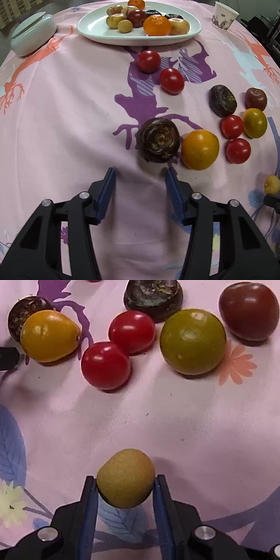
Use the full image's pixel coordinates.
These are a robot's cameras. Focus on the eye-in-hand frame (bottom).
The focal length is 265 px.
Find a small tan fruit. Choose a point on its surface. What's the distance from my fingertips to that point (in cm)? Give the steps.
Where the fingertips would meet: pixel (129, 490), depth: about 12.9 cm
Small tan fruit: pixel (125, 477), depth: about 10.6 cm
Ahead = object depth - fingertip depth = 10.6 - 12.9 = -2.3 cm
Right of the fingertips: about -0.2 cm
Down from the fingertips: about -1.2 cm
Total distance = sqrt(ahead^2 + right^2 + down^2) = sqrt((-2.3)^2 + (-0.2)^2 + (-1.2)^2) = 2.6 cm
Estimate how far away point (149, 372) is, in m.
0.168
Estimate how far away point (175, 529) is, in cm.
7.7
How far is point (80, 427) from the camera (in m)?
0.167
